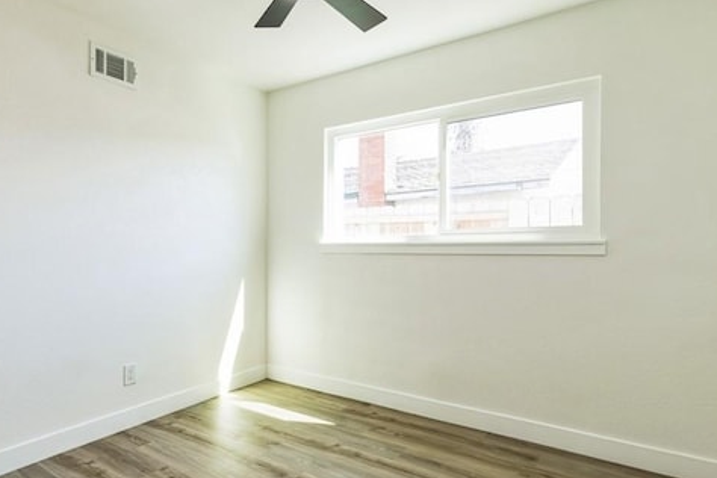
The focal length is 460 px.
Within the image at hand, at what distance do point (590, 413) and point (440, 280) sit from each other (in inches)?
42.8

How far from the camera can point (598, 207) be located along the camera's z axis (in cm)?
261

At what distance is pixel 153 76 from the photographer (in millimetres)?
2917

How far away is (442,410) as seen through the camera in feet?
9.91

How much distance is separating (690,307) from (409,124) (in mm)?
1934

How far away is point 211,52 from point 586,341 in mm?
2935

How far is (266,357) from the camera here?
152 inches

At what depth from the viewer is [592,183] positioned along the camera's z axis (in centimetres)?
264

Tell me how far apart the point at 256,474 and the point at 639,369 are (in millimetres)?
2026

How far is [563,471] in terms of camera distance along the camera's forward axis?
94.2 inches

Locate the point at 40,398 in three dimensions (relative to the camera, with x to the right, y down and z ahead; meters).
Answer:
(-1.70, 0.85, 2.28)

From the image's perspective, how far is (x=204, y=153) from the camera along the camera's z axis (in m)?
3.29

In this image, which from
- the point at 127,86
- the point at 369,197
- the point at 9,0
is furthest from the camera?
the point at 369,197

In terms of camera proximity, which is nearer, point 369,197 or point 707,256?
point 707,256

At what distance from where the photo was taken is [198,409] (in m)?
3.10

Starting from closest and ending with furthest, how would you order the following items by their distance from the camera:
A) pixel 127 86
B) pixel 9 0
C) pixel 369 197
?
pixel 9 0 < pixel 127 86 < pixel 369 197

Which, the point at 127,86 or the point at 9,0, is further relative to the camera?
the point at 127,86

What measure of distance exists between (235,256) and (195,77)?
1.35 m

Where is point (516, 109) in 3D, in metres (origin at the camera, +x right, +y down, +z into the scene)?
(0.95, -0.78, 2.88)

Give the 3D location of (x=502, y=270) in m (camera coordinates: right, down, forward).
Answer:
(0.86, 0.19, 2.83)

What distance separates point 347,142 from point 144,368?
2.20 m

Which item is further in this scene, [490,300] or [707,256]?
[490,300]

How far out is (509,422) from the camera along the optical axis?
2795 mm
